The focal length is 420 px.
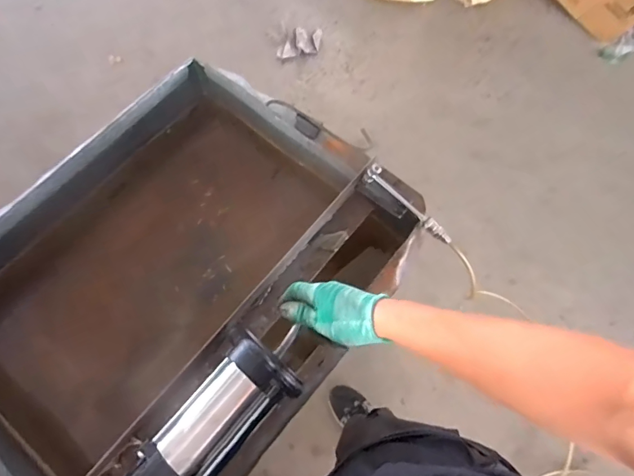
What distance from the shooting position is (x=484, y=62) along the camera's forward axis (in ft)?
6.049

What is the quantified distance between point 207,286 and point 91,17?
1.551 m

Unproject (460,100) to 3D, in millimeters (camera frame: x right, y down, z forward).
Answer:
(591, -569, 1774)

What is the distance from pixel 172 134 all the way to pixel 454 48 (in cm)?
153.6

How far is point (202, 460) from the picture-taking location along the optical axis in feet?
1.569

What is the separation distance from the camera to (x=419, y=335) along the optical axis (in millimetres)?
452

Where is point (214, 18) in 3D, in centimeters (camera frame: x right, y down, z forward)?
(-43.4, -92.5, 172.7)

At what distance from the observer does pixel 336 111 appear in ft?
5.560

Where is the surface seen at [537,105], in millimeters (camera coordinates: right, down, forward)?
(910, -550, 1796)

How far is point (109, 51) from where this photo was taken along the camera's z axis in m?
1.669

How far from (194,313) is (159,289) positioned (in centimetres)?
8.5

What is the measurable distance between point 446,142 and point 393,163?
10.08 inches

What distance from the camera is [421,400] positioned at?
129.9 cm

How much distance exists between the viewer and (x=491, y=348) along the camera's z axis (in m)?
0.414

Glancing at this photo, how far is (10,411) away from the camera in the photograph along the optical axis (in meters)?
0.659

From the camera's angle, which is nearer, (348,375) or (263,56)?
(348,375)

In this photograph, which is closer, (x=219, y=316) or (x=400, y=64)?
(x=219, y=316)

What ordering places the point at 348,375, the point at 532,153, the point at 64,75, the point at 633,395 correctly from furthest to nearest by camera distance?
the point at 532,153
the point at 64,75
the point at 348,375
the point at 633,395

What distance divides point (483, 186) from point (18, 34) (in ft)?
6.491

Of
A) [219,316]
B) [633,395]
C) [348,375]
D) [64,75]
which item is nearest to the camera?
[633,395]

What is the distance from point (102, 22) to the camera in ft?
5.611

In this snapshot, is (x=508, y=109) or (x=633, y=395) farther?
(x=508, y=109)

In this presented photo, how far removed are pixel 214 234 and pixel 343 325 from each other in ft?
1.520
